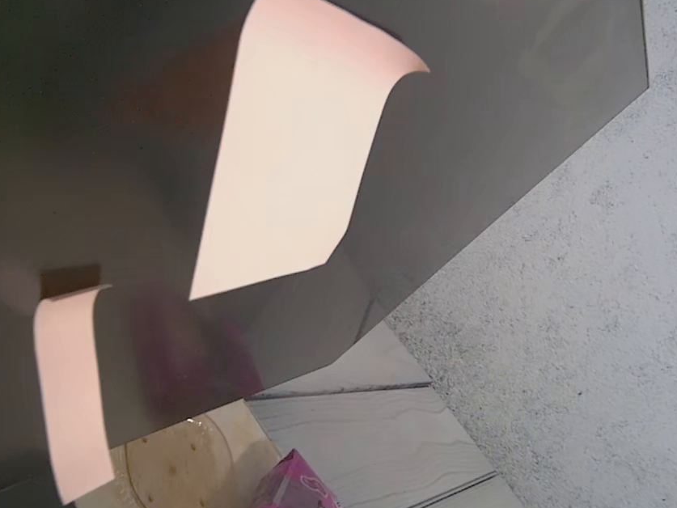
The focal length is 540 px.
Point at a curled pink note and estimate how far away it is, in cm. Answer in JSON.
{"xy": [64, 316], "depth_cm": 17.1}
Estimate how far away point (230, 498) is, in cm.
60.4
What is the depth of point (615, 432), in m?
0.593
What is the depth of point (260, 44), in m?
0.129
